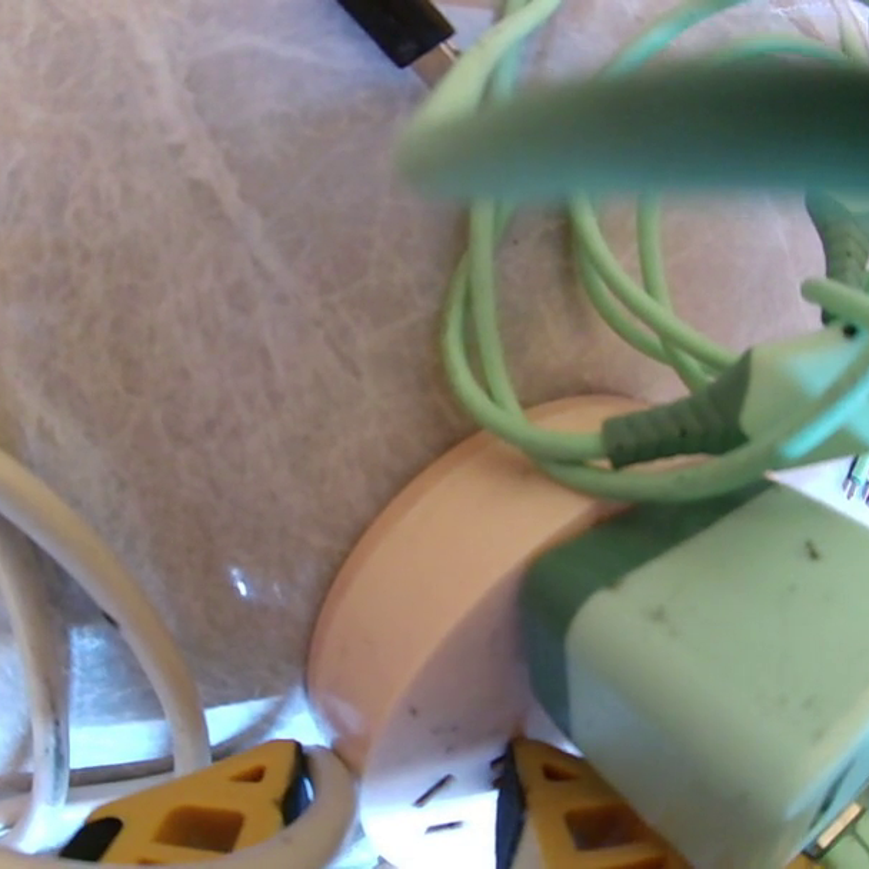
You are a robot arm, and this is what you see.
Q: Is the socket near (419, 601) left or right of the gripper, and by how much? Use a full sentence.
A: The left-right offset of the socket near (419, 601) with respect to the end effector is 0.1 cm to the right.
Q: camera image wise should i go up or down to be aiming at the socket near (419, 601)
Use a full sentence.
A: For the fingers to point right at the socket near (419, 601), the wrist-cam view says move up.
